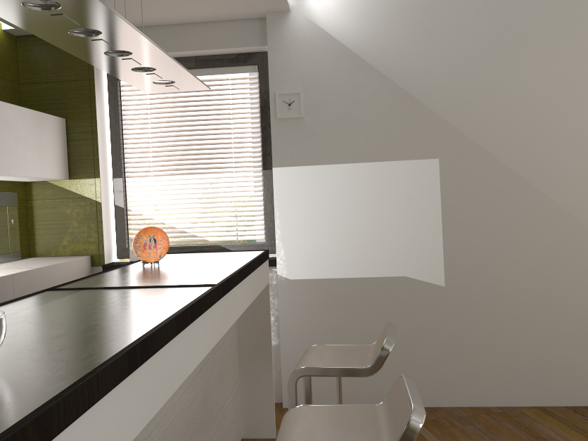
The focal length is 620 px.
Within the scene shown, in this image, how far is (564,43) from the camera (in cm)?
402

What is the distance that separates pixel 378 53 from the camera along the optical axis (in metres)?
4.11

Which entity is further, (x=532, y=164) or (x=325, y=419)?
(x=532, y=164)

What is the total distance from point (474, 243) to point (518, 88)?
3.38 feet

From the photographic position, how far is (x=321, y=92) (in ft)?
13.6

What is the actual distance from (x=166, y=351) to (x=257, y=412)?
2313 mm

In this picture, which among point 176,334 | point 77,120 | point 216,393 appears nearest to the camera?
point 176,334

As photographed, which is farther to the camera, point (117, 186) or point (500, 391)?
point (117, 186)

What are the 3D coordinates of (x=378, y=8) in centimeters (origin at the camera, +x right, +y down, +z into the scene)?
(55, -138, 410)

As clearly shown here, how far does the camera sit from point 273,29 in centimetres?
416

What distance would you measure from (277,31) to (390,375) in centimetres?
242

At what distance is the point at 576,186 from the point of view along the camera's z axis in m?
4.05

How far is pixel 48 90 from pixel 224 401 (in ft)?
8.53

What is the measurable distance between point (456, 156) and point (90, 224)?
2.57m

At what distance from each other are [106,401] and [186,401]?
141 cm

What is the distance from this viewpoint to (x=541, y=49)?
4.03 metres

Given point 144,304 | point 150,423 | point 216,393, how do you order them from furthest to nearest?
1. point 216,393
2. point 150,423
3. point 144,304

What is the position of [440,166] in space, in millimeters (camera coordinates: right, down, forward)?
(958, -354, 4109)

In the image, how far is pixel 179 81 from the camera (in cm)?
285

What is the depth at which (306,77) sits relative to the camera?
4.15 meters

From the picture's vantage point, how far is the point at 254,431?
3724 millimetres

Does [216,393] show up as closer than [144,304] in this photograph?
No

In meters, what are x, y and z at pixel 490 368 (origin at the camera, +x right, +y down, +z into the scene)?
(1.30, 0.97, 4.13)
